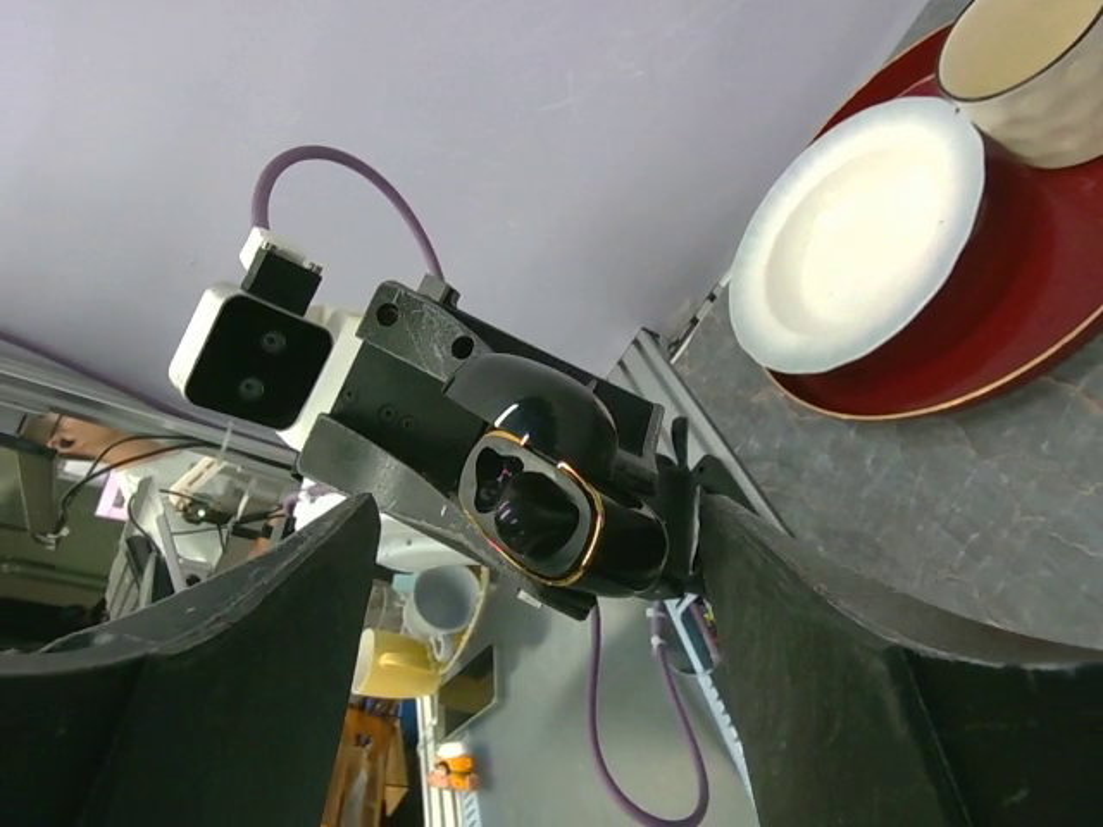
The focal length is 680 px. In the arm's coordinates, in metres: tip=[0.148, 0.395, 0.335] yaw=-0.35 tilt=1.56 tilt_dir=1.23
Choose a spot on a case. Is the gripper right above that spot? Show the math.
Case: pixel (629, 543)
Spot straight below the gripper: (539, 508)
Error right in the picture ≈ 0.019 m
Error up in the picture ≈ -0.014 m
Picture right, in the arm's axes = (cos(yaw), sin(yaw)) = (cos(-0.35), sin(-0.35)) = (0.939, -0.343)
Picture up, in the arm's axes = (-sin(yaw), cos(yaw)) = (0.343, 0.939)
Move = error right × picture right + error up × picture up = 0.019 × (0.939, -0.343) + (-0.014) × (0.343, 0.939) = (0.013, -0.020) m
Target = tip + move = (0.148, 0.395) + (0.013, -0.020) = (0.161, 0.375) m
Distance to move = √(0.013² + (-0.020)²) = 0.024 m
Lined up (within 0.02 m)? 0.024 ≥ 0.02, so no
